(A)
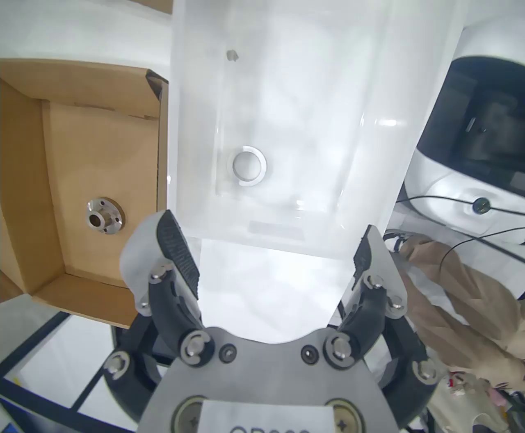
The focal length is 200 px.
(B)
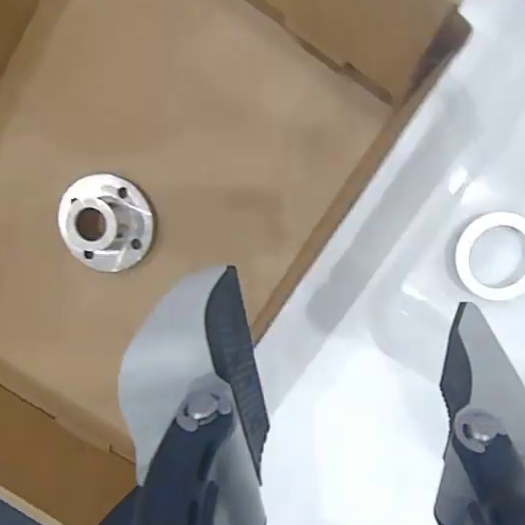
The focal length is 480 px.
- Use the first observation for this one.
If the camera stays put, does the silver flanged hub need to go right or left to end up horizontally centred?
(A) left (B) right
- B
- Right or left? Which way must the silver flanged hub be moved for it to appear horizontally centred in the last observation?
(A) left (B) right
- B
